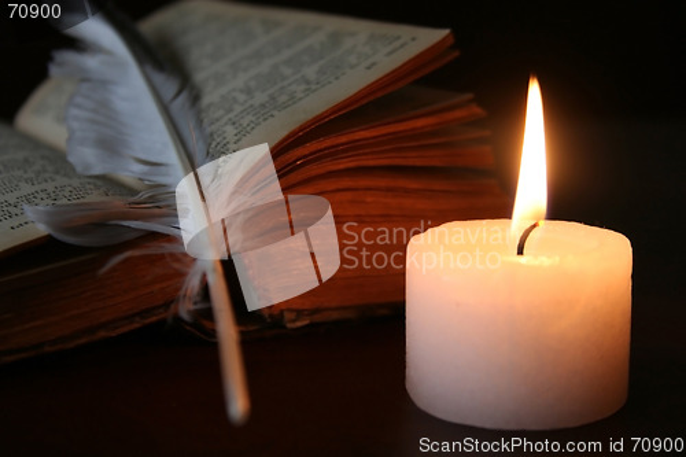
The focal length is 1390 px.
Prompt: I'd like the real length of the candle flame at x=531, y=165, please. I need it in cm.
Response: Around 3.8cm, longest side.

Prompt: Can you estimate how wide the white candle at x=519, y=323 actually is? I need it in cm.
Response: About 5.1cm, judging by the image.

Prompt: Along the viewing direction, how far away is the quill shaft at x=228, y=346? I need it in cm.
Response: The quill shaft at x=228, y=346 sits about 29.3cm away.

